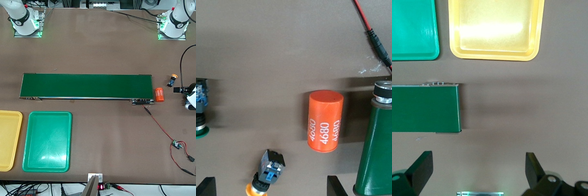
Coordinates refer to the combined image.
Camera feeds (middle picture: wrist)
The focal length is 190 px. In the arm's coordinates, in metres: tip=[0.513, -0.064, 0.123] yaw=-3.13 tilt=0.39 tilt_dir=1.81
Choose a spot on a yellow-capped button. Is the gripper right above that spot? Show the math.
Yellow-capped button: pixel (264, 176)
Where the gripper would land: (268, 110)
Error right in the picture ~ -0.013 m
Error up in the picture ~ -0.095 m
Picture right, in the arm's axes = (cos(yaw), sin(yaw)) = (cos(-3.13), sin(-3.13)) = (-1.000, -0.012)
Picture up, in the arm's axes = (-sin(yaw), cos(yaw)) = (0.012, -1.000)
Move = error right * picture right + error up * picture up = -0.013 * (-1.000, -0.012) + (-0.095) * (0.012, -1.000) = (0.012, 0.095) m
Goal = tip + move = (0.513, -0.064) + (0.012, 0.095) = (0.525, 0.031) m
Length of the move = sqrt(0.012**2 + 0.095**2) = 0.096 m
Lined up (within 0.02 m)? 0.096 >= 0.02, so no
